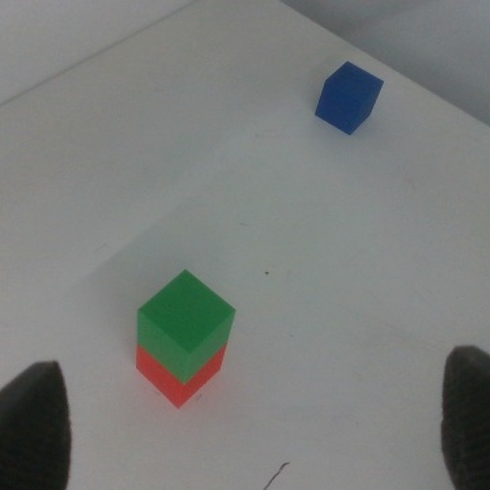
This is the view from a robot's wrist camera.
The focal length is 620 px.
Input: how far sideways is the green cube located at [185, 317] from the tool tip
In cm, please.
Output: I'd say 3.9 cm left.
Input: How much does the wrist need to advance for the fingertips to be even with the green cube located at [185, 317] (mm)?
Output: 273 mm.
